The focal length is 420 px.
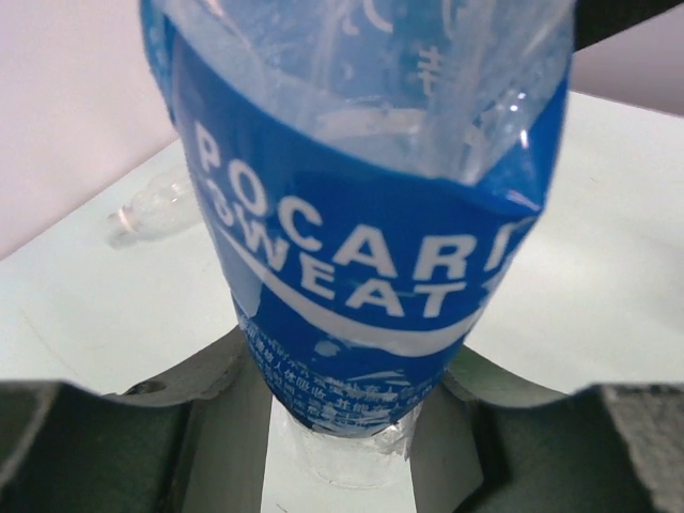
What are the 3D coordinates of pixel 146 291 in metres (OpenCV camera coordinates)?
(-0.217, 0.034, 0.454)

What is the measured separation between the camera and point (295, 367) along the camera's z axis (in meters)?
0.07

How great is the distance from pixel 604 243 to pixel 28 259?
0.66 metres

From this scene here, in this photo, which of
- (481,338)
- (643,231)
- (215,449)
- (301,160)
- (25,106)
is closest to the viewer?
(301,160)

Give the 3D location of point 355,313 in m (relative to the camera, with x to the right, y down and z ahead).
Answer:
(0.001, 0.008, 0.061)

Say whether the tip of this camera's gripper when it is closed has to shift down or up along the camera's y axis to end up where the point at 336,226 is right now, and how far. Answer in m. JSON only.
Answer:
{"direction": "up", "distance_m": 0.022}

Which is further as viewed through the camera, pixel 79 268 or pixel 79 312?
pixel 79 268

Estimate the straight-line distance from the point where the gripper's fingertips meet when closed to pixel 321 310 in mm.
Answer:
88

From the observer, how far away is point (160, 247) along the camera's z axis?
19.36 inches

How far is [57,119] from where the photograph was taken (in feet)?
1.62

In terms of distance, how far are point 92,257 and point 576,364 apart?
0.53 meters

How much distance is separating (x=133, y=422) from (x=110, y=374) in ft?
1.36

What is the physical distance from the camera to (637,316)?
1.216 feet

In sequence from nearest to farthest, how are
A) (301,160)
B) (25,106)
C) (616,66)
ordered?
(301,160) < (25,106) < (616,66)

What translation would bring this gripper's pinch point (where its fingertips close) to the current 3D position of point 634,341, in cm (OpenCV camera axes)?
(25.1, 5.3, 20.8)

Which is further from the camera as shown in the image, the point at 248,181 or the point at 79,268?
the point at 79,268

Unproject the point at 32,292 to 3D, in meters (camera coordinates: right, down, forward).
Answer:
(-0.358, 0.037, 0.473)

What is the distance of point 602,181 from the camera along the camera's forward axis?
18.74 inches

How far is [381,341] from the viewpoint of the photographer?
0.07m

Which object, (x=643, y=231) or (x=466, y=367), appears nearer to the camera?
(x=466, y=367)

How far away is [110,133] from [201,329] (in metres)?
0.32

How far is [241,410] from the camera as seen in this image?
0.09 meters

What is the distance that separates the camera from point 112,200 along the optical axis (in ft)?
1.82

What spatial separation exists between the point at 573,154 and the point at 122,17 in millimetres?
575

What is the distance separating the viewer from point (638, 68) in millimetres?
574

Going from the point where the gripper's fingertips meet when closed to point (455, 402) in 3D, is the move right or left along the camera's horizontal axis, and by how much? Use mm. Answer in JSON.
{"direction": "right", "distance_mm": 22}

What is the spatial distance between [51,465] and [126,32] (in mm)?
614
